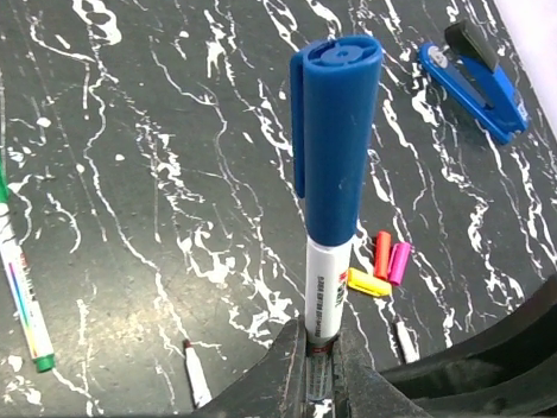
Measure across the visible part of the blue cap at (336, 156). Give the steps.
Real span ≈ 3.9 cm
Edges: (336, 39), (336, 245)
Span in the image = 245 - 39 = 206 px
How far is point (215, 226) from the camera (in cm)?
34.1
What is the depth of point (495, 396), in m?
0.192
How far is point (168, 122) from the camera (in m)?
0.342
